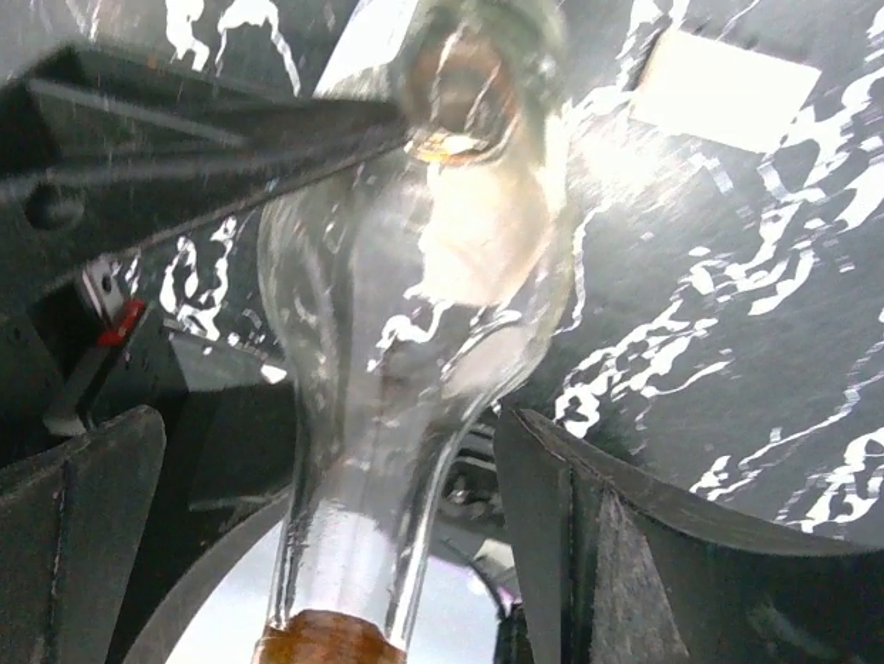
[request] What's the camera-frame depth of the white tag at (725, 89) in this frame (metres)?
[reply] 0.245 m.
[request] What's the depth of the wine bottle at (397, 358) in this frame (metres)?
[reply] 0.129 m.
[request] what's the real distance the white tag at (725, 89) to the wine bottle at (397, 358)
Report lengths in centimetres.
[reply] 20.9 cm.
